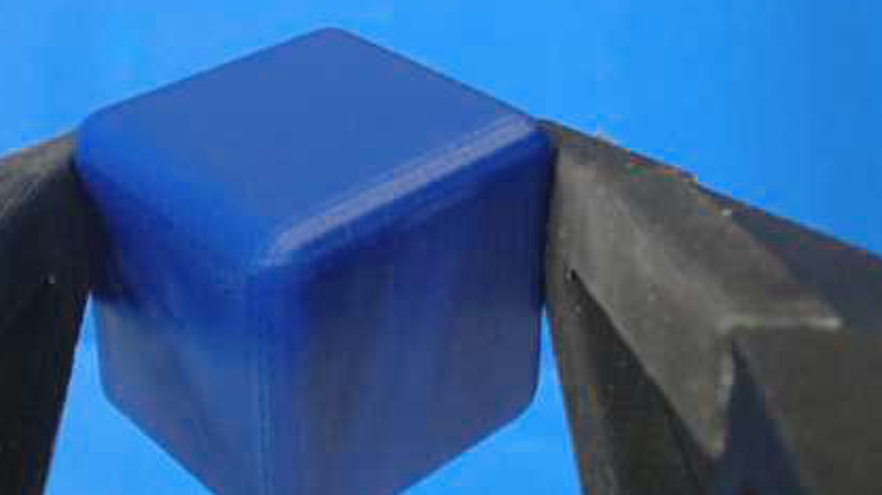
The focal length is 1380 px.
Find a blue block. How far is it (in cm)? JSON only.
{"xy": [318, 261], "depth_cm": 12.8}
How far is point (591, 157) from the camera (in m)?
0.13
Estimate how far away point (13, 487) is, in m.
0.12
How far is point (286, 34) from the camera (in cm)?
39.5
